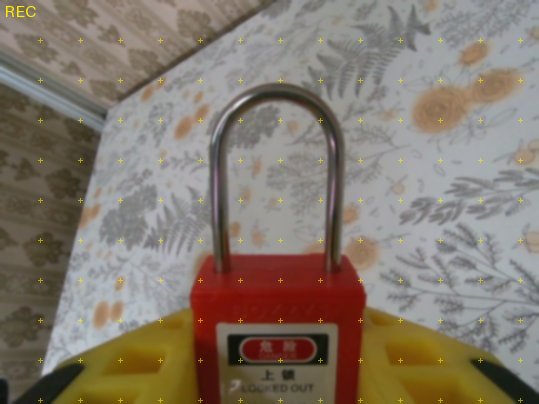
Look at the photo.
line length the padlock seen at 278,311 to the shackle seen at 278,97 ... 1.8 in
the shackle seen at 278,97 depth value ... 2.7 in
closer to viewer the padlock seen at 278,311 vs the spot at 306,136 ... The padlock seen at 278,311
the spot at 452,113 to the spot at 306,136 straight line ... 5.7 in
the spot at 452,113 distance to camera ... 10.8 in
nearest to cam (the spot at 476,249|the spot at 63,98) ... The spot at 476,249
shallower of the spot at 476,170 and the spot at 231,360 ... The spot at 231,360
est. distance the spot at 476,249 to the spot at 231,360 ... 8.7 in
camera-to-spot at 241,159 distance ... 16.1 in
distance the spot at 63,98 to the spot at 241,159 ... 20.6 in
